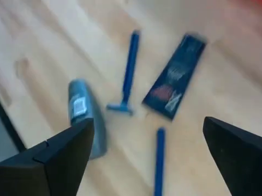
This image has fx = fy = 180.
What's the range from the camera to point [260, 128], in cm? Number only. 19.1
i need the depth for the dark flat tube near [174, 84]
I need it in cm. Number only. 21.0
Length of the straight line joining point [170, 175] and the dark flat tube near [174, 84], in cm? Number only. 11.6
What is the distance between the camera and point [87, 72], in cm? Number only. 27.4
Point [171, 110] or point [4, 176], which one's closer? point [4, 176]
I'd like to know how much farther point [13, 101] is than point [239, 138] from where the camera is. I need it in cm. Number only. 25.1
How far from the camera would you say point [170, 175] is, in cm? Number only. 22.2
